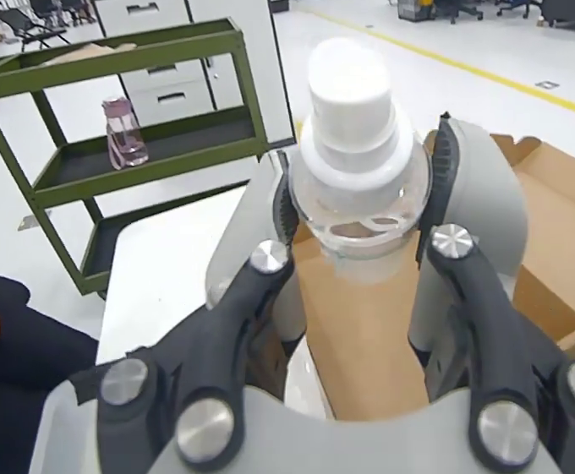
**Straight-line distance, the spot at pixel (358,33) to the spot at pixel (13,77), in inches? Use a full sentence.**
Taking depth into account, the spot at pixel (358,33) and the spot at pixel (13,77) are 124.4 inches apart.

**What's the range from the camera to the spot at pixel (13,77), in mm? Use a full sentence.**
The depth of the spot at pixel (13,77) is 1011 millimeters.

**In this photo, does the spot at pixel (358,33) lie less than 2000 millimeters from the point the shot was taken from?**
no

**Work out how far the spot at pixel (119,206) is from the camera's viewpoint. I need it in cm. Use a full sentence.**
The range from the camera to the spot at pixel (119,206) is 195.1 centimeters.

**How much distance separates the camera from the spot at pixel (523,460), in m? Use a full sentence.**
The camera sees the spot at pixel (523,460) at a depth of 0.055 meters.

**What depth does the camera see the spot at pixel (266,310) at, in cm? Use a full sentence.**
The camera is separated from the spot at pixel (266,310) by 8.7 centimeters.

